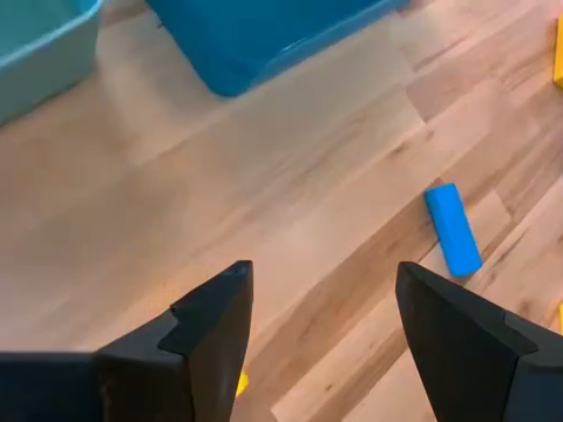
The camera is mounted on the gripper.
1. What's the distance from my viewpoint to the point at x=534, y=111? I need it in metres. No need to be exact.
Around 0.39 m
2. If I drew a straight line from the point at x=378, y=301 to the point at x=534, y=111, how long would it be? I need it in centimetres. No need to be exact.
Around 28 cm
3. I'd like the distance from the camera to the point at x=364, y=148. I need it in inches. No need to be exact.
Around 12 in
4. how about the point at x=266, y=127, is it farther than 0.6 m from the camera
No
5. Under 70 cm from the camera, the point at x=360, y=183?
Yes
